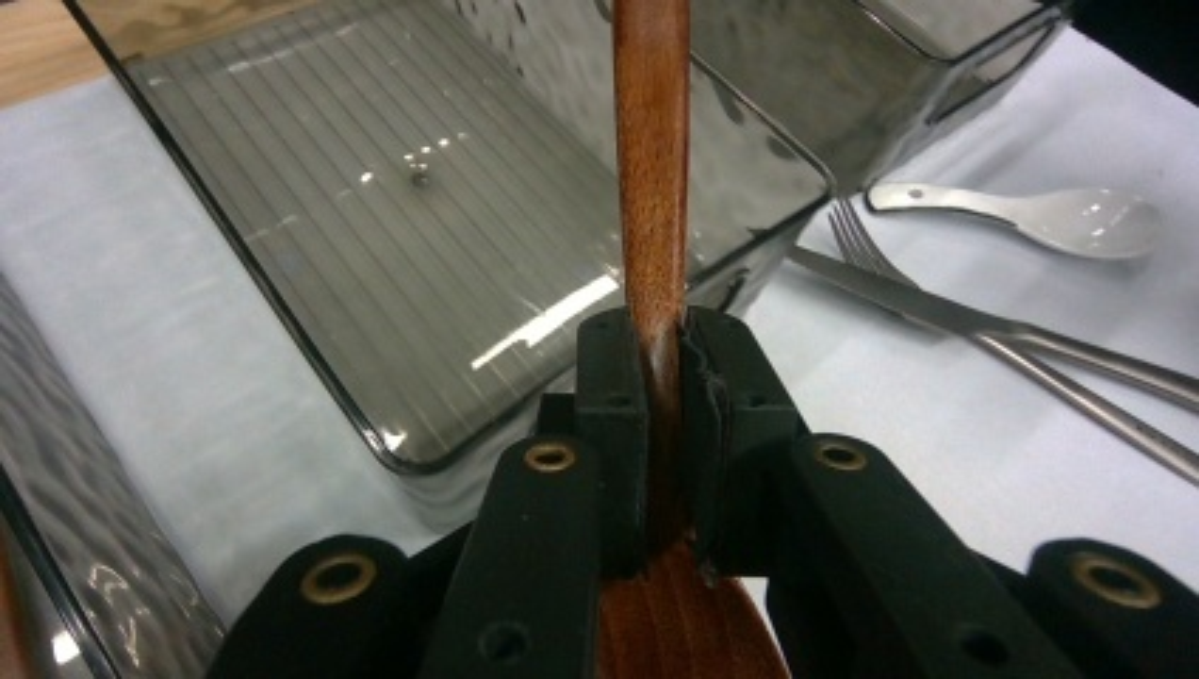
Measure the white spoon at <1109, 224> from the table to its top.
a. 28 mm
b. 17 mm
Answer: b
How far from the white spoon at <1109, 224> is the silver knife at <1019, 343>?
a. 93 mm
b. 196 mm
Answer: a
